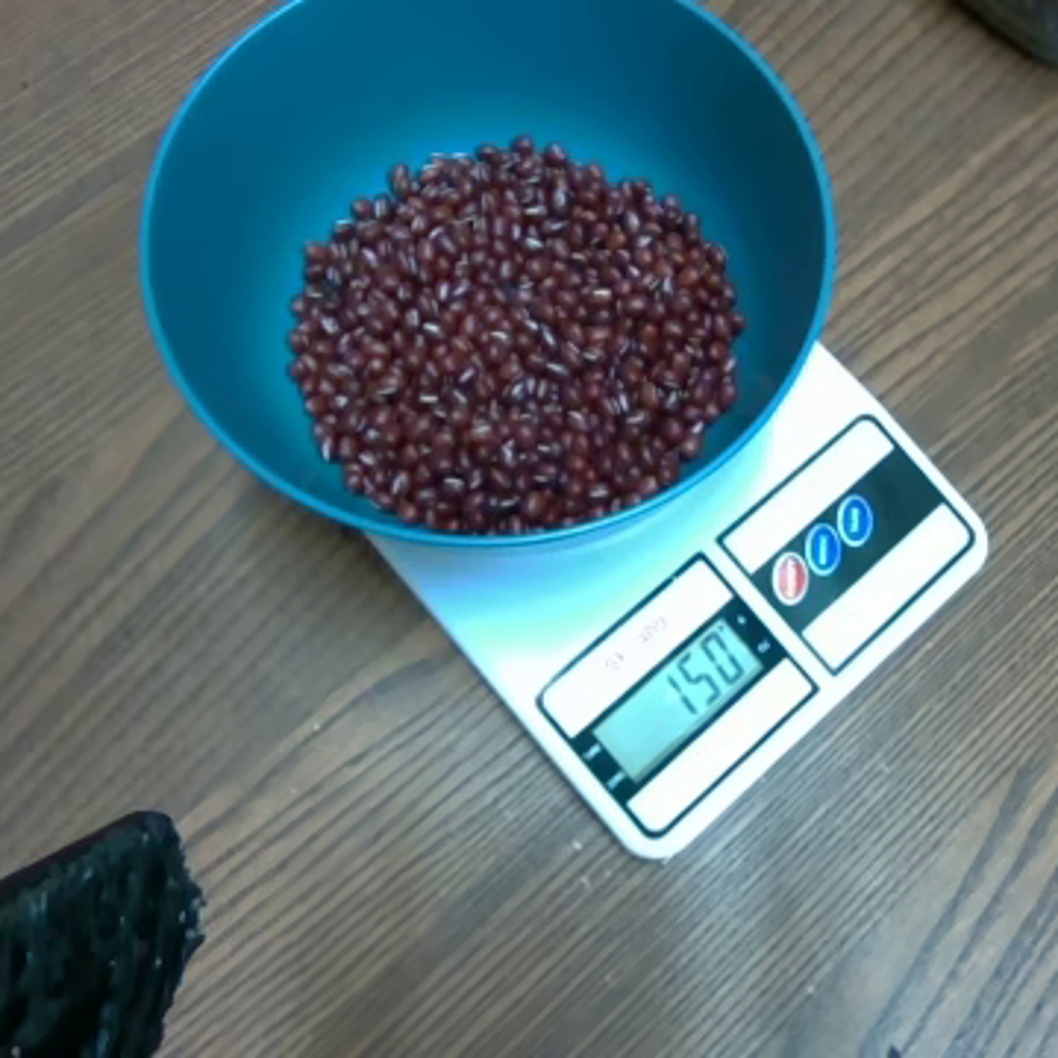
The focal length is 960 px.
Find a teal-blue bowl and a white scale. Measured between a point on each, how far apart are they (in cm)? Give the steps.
Teal-blue bowl: at (357, 86), depth ≈ 27.2 cm
White scale: at (671, 636), depth ≈ 28.9 cm
Offset in the image plane ≈ 18.3 cm
Depth offset = 28.9 - 27.2 = 1.7 cm
Total distance = √(offset in the image plane² + depth offset²) = √(18.3² + 1.7²) = 18.4 cm
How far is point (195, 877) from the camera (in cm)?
27.9
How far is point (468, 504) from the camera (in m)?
0.257
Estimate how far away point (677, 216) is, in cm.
29.5
